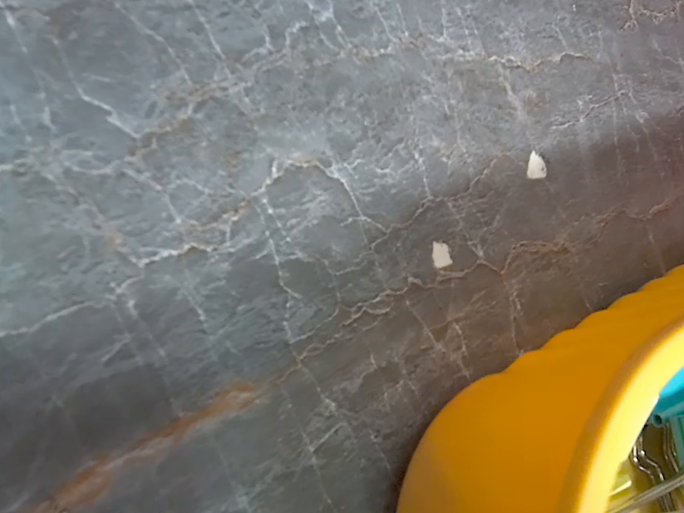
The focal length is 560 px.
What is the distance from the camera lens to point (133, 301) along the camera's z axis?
0.116 m

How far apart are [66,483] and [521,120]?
0.155 m

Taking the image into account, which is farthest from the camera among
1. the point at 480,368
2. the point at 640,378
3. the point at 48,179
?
the point at 480,368

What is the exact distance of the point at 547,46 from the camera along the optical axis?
7.54 inches

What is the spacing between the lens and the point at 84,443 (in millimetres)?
107

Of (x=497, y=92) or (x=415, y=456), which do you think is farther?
(x=497, y=92)

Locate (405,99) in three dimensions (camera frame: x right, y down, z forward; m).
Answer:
(0.018, -0.039, 0.159)

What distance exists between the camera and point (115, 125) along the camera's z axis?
121 mm

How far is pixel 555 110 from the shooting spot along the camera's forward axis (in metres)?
0.189

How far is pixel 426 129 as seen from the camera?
0.161 metres

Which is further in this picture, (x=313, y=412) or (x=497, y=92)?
(x=497, y=92)

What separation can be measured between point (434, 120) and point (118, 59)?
0.083 metres

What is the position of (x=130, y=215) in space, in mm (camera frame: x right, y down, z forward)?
(-43, -7, 119)

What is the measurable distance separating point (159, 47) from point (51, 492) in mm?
88

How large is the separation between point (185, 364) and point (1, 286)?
1.43 inches

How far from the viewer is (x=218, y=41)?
0.135 metres

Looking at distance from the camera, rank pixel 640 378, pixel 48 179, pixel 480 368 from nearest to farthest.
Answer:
1. pixel 640 378
2. pixel 48 179
3. pixel 480 368

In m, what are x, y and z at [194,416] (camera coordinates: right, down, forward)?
(-0.031, 0.032, 0.117)

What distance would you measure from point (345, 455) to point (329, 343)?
26mm

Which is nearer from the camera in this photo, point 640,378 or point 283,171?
point 640,378

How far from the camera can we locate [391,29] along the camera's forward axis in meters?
0.161

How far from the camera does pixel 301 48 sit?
5.73 inches

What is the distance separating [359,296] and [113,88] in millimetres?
69
